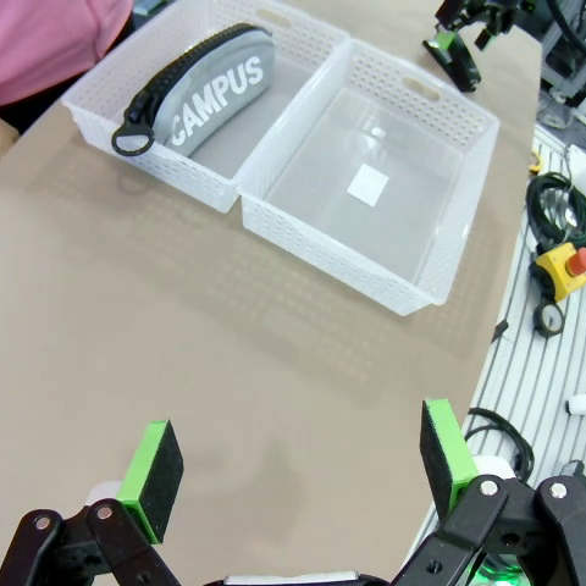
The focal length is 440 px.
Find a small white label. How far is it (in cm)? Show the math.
Pixel: (370, 182)
Opposite edges: (354, 177), (381, 192)
Apparent size = sqrt((381 - 354)^2 + (192 - 177)^2) = 31 px
Actual size: about 3.5 cm
Distance = focal length * actual size / apparent size = 440 * 3.5 / 31 = 49.7 cm
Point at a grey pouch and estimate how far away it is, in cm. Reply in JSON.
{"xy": [202, 88], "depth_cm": 43.9}
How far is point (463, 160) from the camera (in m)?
0.515
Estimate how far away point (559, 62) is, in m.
1.864
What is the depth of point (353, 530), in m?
0.364
